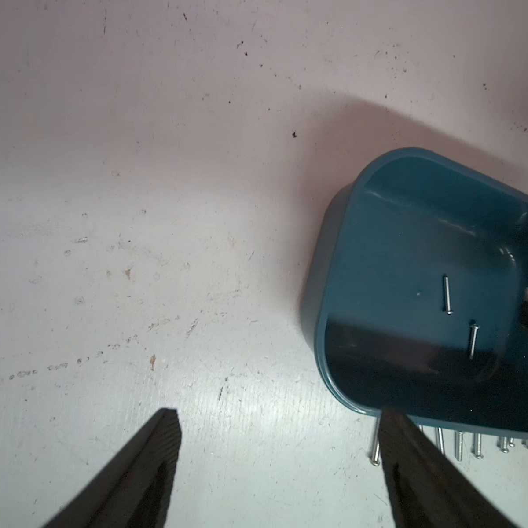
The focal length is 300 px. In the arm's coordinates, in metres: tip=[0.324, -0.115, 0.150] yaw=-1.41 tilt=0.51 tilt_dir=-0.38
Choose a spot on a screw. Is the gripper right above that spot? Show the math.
Screw: at (447, 301)
Spot straight below the gripper: (227, 323)
Gap right in the image ≈ 0.203 m
Gap up in the image ≈ 0.007 m
Image right, in the arm's axes = (cos(yaw), sin(yaw)) = (cos(-1.41), sin(-1.41)) = (0.160, -0.987)
Image up, in the arm's axes = (-sin(yaw), cos(yaw)) = (0.987, 0.160)
Move = gap right * image right + gap up * image up = 0.203 * (0.160, -0.987) + 0.007 * (0.987, 0.160) = (0.039, -0.199) m
New position = tip + move = (0.324, -0.115) + (0.039, -0.199) = (0.363, -0.314) m
Distance to move = sqrt(0.039^2 + (-0.199)^2) = 0.203 m
Lined up (within 0.02 m)? 0.203 >= 0.02, so no
